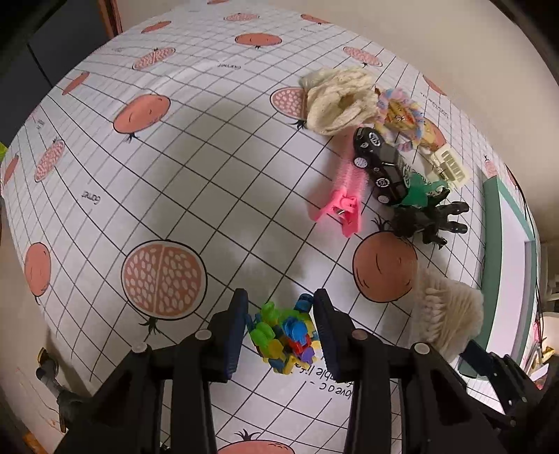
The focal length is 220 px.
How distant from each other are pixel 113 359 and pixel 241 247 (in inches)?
5.83

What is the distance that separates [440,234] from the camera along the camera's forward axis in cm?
17.9

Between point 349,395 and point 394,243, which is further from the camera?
point 394,243

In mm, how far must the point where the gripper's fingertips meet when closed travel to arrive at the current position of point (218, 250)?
54

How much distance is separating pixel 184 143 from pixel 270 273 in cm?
13.6

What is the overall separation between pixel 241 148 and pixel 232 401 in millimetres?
204

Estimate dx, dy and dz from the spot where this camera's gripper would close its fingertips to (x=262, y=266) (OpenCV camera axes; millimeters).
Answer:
(-11, -16, 20)

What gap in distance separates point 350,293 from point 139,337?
16.7 cm

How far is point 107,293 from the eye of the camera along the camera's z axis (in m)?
0.13

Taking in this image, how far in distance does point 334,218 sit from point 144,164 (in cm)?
17.1

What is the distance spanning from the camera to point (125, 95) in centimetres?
17.1

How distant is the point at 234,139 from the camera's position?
17.1 centimetres

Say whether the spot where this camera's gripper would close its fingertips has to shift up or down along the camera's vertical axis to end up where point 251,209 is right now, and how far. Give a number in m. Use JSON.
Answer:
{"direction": "up", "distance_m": 0.058}

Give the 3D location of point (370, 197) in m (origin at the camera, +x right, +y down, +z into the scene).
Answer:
(0.082, -0.038, 0.175)

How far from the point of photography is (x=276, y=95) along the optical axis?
0.623ft

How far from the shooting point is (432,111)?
235mm

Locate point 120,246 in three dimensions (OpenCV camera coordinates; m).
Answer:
(-0.127, 0.005, 0.138)

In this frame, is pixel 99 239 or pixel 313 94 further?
pixel 313 94

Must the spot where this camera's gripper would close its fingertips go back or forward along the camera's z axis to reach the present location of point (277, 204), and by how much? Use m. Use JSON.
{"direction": "forward", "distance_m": 0.032}

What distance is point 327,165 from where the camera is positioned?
0.18 m

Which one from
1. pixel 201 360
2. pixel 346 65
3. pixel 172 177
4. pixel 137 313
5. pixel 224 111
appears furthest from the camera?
pixel 346 65

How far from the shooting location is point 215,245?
149 millimetres

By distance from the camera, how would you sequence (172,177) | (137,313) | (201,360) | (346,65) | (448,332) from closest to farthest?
(201,360)
(448,332)
(137,313)
(172,177)
(346,65)

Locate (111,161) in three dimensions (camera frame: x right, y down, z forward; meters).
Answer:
(-0.163, -0.077, 0.152)

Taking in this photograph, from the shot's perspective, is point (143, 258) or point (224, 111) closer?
point (143, 258)

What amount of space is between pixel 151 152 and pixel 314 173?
0.15 meters

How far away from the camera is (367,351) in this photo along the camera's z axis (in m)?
0.06
